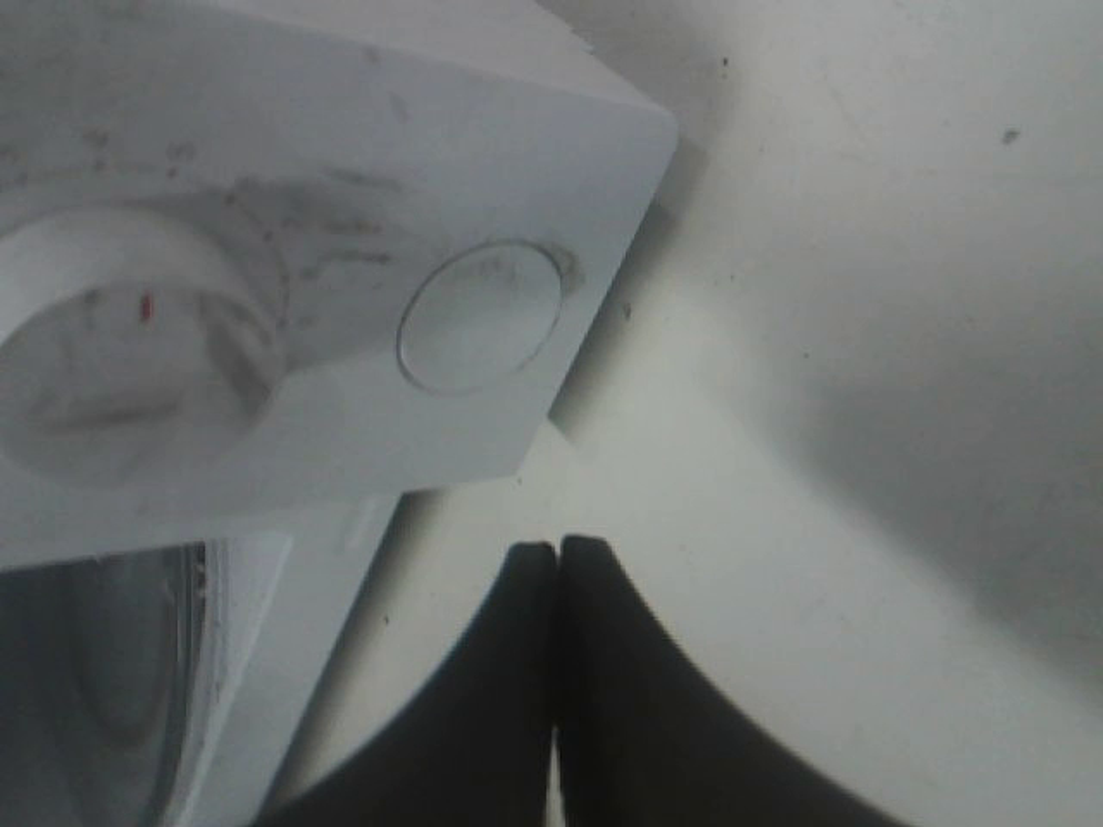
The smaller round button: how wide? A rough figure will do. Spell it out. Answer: three centimetres
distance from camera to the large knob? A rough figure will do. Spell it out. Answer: eleven centimetres
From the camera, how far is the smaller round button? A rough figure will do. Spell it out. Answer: sixteen centimetres
